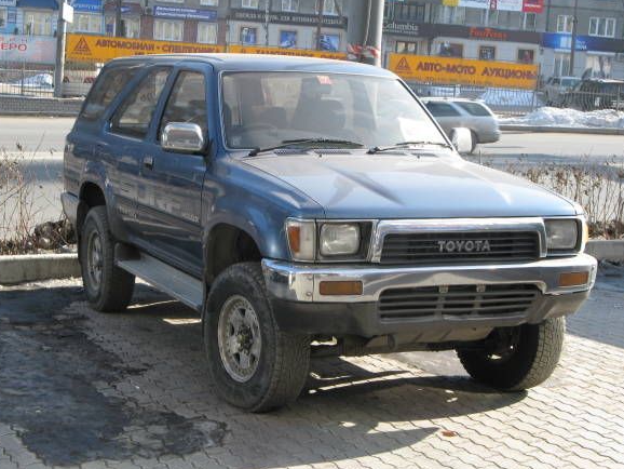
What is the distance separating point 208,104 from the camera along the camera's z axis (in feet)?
20.3

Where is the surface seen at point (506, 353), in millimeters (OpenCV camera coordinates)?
(1092, 668, 5959)

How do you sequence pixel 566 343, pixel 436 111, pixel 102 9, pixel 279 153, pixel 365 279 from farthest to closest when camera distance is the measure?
pixel 102 9, pixel 436 111, pixel 566 343, pixel 279 153, pixel 365 279

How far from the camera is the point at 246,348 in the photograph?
540 centimetres

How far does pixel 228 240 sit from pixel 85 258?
7.80ft

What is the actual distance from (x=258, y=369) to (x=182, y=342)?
5.71ft

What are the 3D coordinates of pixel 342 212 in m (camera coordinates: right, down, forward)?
(0.14, -0.10, 4.95)

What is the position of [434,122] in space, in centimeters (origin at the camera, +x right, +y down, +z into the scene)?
(78, -71, 677)

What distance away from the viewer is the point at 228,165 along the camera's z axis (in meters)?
5.72

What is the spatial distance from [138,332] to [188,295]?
107 cm

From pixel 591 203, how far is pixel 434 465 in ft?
23.3

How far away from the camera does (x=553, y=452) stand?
5.08 meters

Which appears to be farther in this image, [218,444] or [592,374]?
[592,374]

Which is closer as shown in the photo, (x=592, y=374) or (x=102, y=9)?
(x=592, y=374)

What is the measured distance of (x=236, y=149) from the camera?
5.90m

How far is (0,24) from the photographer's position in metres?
68.7

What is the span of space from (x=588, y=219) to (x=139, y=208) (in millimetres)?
5994

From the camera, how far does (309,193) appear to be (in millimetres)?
5078

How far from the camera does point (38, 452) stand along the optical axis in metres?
4.76

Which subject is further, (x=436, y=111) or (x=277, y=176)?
(x=436, y=111)

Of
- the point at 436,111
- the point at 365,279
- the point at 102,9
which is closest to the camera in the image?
the point at 365,279

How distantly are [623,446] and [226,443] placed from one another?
1.94 m

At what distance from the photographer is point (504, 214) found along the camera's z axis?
5218mm
